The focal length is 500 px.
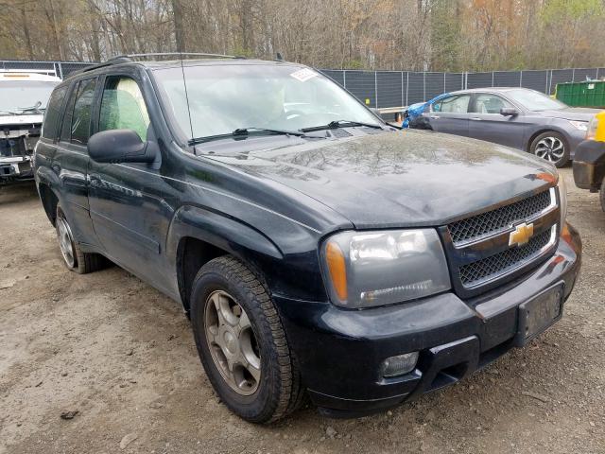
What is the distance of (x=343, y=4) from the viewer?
26.1m

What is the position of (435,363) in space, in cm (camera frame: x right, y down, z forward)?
(51, 52, 192)

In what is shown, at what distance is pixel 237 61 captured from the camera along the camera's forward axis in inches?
141

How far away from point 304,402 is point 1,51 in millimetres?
26188

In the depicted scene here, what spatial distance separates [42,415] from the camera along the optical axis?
271 cm

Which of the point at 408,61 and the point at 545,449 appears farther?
the point at 408,61

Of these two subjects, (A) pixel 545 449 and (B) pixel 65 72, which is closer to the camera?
(A) pixel 545 449

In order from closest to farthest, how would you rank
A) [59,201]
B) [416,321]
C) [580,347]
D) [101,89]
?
[416,321], [580,347], [101,89], [59,201]

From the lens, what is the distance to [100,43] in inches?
917

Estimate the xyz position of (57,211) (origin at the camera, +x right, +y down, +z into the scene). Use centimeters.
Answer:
(-236, -15, 482)

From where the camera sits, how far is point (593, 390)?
2572 millimetres

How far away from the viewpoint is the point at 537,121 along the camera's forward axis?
888cm

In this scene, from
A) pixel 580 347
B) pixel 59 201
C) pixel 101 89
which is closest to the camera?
pixel 580 347

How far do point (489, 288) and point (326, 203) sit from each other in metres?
0.79

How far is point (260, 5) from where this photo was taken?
72.0 feet

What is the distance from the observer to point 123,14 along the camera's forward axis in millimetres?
21688

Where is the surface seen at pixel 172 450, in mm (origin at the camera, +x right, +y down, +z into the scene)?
(-612, 1053, 2365)

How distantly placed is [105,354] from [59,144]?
2032 mm

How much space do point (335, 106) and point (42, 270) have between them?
3.46m

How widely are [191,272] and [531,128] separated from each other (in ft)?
26.3

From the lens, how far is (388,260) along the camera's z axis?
1.92 m

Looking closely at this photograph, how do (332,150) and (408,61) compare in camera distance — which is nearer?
(332,150)

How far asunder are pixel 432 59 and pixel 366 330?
35.2 m
